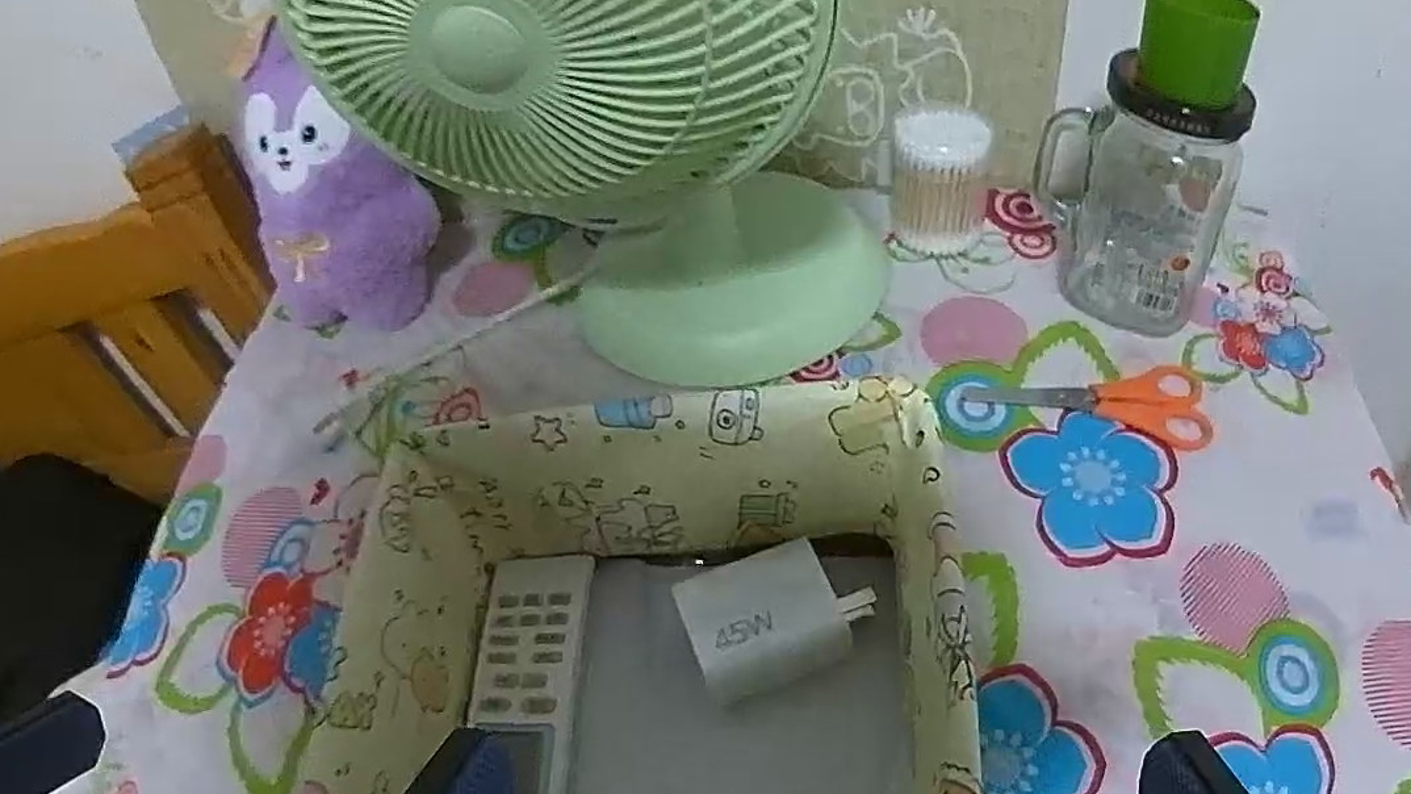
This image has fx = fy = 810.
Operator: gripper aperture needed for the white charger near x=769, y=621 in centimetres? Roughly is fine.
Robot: 6 centimeters
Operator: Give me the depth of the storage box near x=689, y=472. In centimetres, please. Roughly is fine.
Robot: 28 centimeters
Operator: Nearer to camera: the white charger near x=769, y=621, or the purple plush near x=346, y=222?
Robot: the white charger
